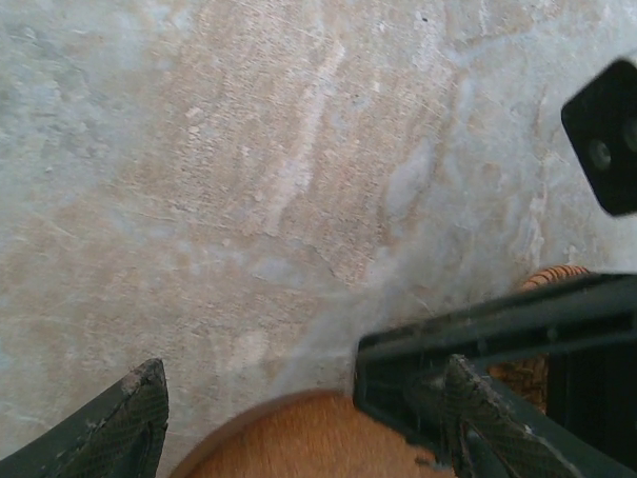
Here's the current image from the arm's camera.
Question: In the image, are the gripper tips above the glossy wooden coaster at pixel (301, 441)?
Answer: yep

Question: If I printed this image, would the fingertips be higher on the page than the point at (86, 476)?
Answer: yep

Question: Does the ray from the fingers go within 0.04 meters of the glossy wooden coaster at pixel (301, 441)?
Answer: yep

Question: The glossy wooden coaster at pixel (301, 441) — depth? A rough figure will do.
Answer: 0.11 meters

